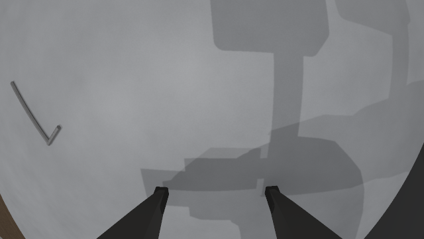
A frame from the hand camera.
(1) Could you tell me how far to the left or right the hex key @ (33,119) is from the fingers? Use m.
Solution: Left: 0.165m.
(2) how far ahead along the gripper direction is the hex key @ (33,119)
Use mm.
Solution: 7mm.
